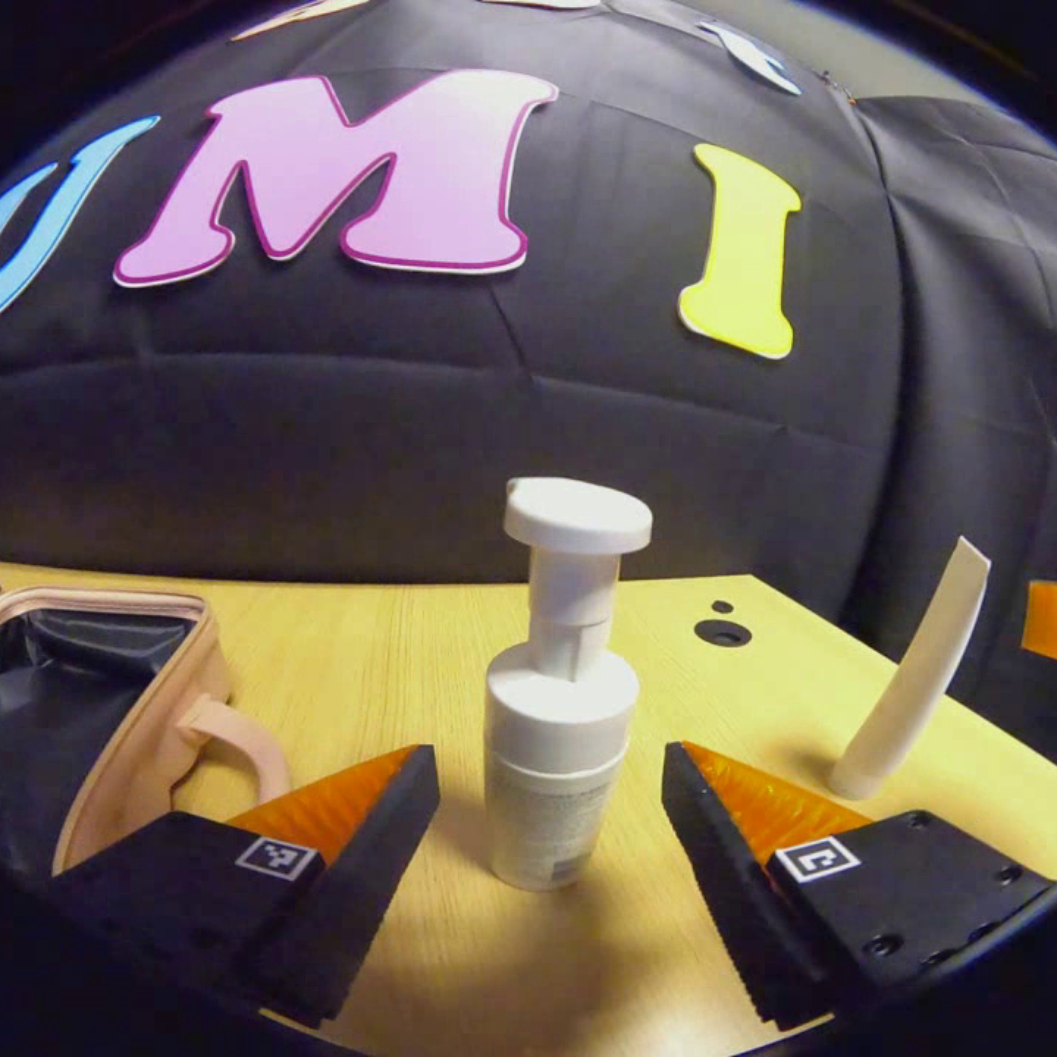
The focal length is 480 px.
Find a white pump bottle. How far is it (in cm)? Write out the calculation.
Location: (562, 684)
Edges: (486, 677), (636, 694)
Size in pixels = √((636 - 486)² + (694 - 677)²) = 151 px
True size ≈ 4.0 cm
Depth = focal length × true size / size in pixels = 480 × 4.0 / 151 = 12.7 cm
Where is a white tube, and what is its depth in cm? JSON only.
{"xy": [869, 761], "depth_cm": 20.2}
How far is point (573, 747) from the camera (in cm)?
11.1
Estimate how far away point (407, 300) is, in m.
0.32
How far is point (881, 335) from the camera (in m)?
0.49
